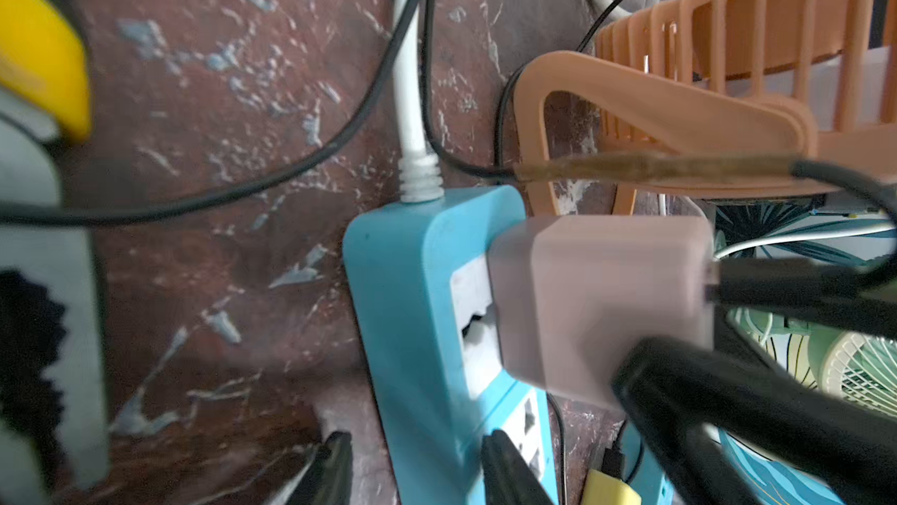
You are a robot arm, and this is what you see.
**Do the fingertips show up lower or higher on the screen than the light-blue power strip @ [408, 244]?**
lower

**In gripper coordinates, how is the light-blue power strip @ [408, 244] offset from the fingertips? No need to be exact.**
0 inches left, then 2 inches up, then 0 inches forward

